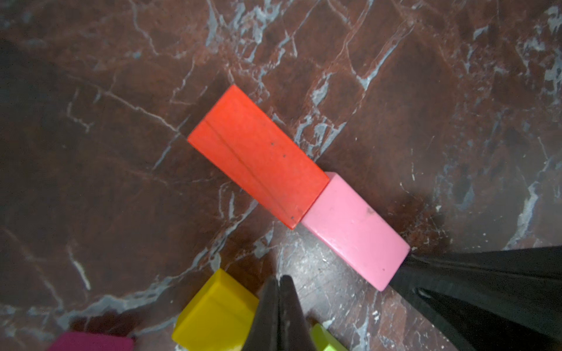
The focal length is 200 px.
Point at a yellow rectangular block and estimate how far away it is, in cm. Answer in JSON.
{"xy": [216, 313], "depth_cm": 8.7}
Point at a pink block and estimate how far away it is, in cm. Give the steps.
Position in the image: (356, 230)
Opposite edges: (335, 253), (374, 210)
Size in pixels = sqrt((374 - 335)^2 + (253 - 210)^2) = 58 px
Actual size: about 2.8 cm
Distance from the camera = focal length * actual size / size in pixels = 200 * 2.8 / 58 = 9.7 cm
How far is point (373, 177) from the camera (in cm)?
11.7
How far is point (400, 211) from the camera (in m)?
0.123
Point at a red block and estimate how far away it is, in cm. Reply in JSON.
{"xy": [259, 154], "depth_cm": 8.6}
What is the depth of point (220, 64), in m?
0.094
